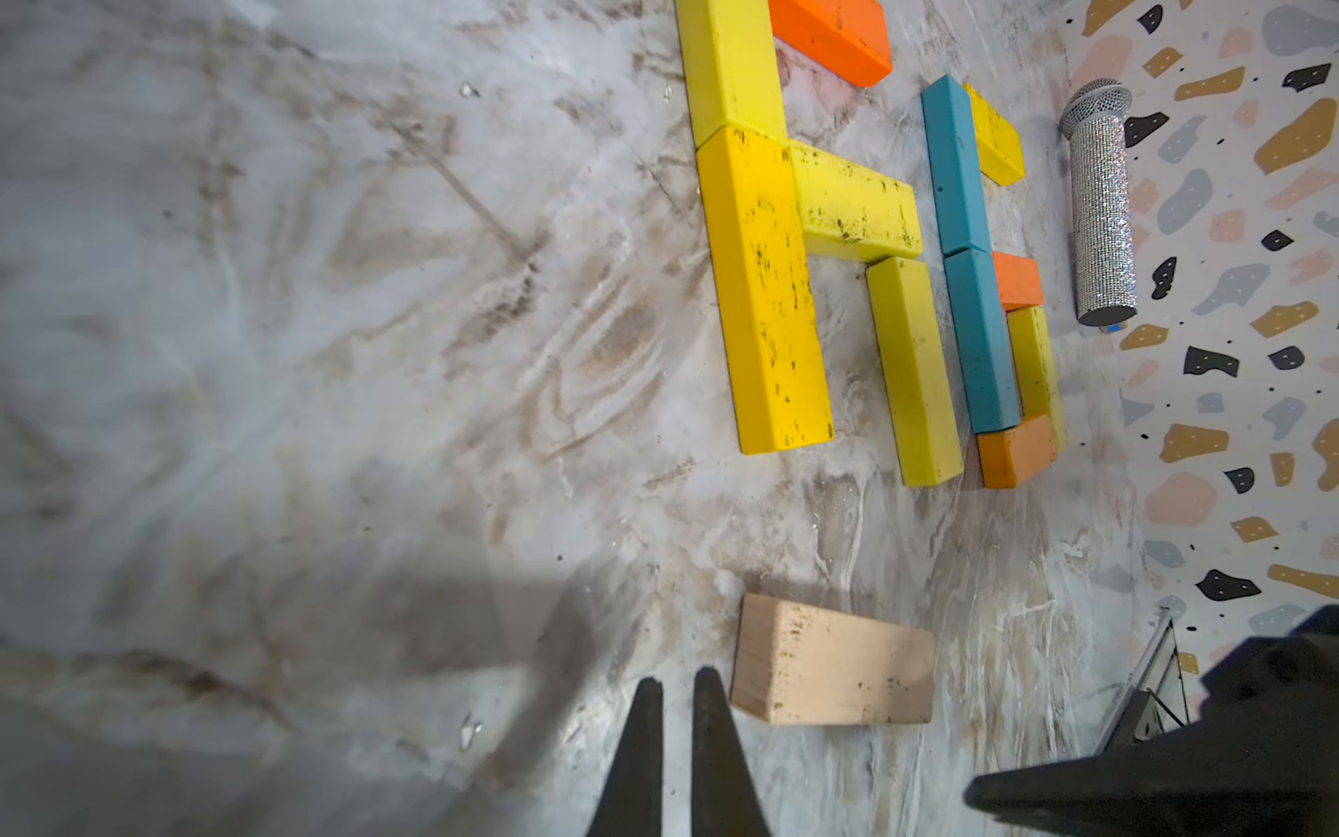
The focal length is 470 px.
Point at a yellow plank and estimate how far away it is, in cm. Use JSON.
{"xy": [899, 277], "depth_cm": 19.2}
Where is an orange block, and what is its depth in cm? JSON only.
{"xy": [834, 30], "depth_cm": 18.1}
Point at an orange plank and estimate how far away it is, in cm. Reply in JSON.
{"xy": [1015, 271], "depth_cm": 28.8}
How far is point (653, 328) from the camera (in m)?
0.127
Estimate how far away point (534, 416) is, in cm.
10.4
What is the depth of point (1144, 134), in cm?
54.1
